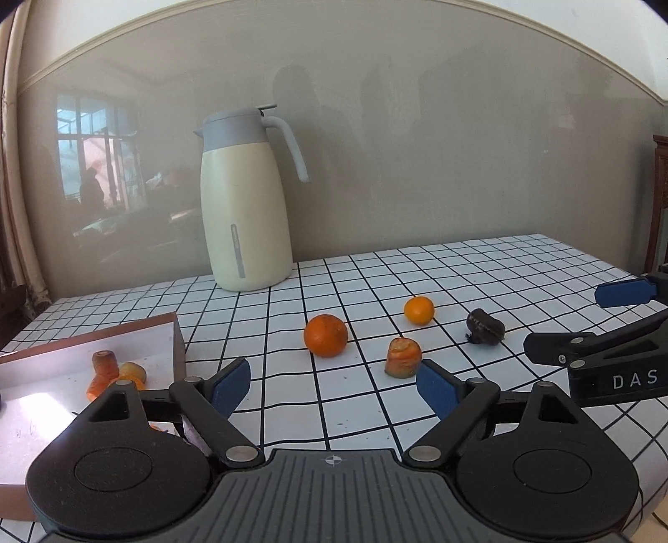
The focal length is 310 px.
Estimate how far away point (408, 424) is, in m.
0.206
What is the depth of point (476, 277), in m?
0.430
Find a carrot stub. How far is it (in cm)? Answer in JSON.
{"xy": [403, 357], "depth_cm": 24.7}
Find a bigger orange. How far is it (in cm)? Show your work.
Location: (325, 336)
Opposite edges: (303, 335), (348, 335)
Size in pixels = 348 - 303 = 45 px
Physical size ≈ 4.2 cm
Distance = focal length · physical size / size in pixels = 310 · 4.2 / 45 = 28.9 cm
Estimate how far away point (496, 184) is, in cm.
57.9
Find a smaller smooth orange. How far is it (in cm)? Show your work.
Location: (419, 310)
Opposite edges: (409, 299), (430, 322)
Size in pixels = √((430 - 409)² + (322 - 299)²) = 31 px
Physical size ≈ 3.3 cm
Distance = focal length · physical size / size in pixels = 310 · 3.3 / 31 = 33.0 cm
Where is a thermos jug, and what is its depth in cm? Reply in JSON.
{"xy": [246, 200], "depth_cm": 40.4}
